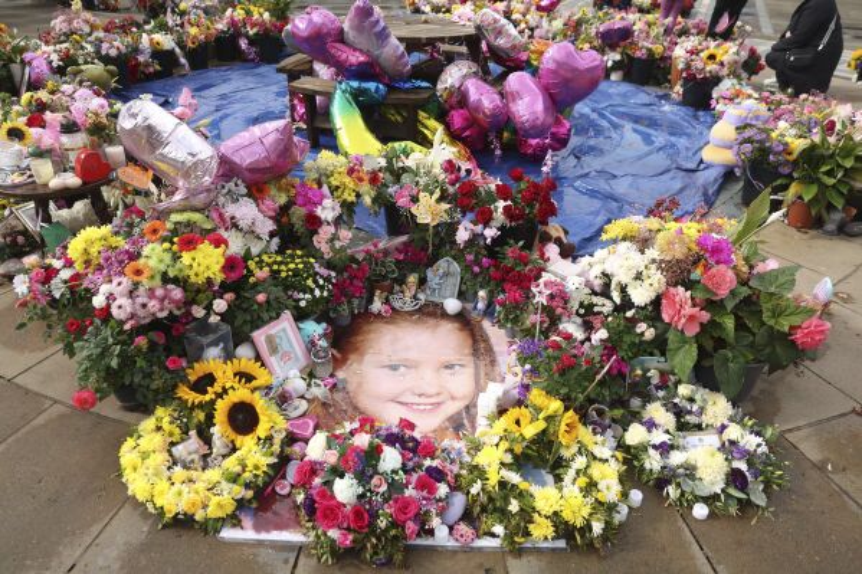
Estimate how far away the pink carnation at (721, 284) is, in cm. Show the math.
Edges: (709, 268), (729, 294)
True span ≈ 15.2 cm
Span in the image = √((729 − 709)² + (294 − 268)²) = 33 px
Focal length ≈ 600 px
Distance from the camera = focal length × true span / span in the image = 600 × 15.2 / 33 = 276.4 cm
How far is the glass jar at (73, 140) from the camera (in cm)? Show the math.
Edges: (63, 121), (72, 169)
True span ≈ 32.3 cm
Span in the image = √((72 − 63)² + (169 − 121)²) = 49 px
Distance from the camera = focal length × true span / span in the image = 600 × 32.3 / 49 = 395.5 cm
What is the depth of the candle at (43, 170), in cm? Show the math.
Edges: (41, 157), (41, 184)
True span ≈ 17.4 cm
Span in the image = 184 − 157 = 27 px
Distance from the camera = focal length × true span / span in the image = 600 × 17.4 / 27 = 386.7 cm
